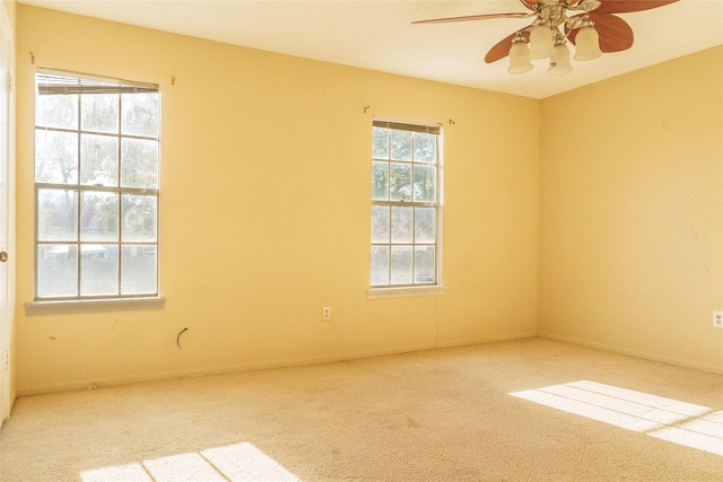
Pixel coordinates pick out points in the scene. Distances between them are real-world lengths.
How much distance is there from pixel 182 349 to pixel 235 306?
0.50 meters

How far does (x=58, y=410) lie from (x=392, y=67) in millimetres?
3642

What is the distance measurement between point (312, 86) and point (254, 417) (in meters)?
2.70

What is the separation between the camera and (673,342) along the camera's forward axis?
14.2 ft

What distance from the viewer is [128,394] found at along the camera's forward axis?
11.1 feet

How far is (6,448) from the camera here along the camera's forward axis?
2.50 m

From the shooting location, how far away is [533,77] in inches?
188

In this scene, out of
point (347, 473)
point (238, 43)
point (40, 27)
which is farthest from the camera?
point (238, 43)

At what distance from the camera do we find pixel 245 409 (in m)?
3.13

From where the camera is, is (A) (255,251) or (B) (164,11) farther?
(A) (255,251)

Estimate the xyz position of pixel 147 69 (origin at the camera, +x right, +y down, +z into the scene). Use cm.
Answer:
(-157, -126, 370)

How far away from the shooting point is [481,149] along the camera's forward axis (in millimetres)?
5188

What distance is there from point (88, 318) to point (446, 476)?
2651 millimetres

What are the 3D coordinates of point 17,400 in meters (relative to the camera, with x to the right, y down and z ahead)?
(-2.20, 1.02, 3.23)

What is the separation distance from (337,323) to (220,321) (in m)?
1.01

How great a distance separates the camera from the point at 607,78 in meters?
4.82

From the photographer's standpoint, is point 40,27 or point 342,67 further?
point 342,67

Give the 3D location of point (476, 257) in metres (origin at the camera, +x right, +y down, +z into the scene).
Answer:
(1.17, 0.17, 5.16)

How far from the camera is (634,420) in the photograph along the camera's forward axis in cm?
300

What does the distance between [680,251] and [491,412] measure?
7.98ft

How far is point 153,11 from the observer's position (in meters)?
3.43

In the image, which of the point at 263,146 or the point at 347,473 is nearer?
the point at 347,473

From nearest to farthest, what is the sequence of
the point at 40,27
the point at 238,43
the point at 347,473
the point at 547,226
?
the point at 347,473 < the point at 40,27 < the point at 238,43 < the point at 547,226
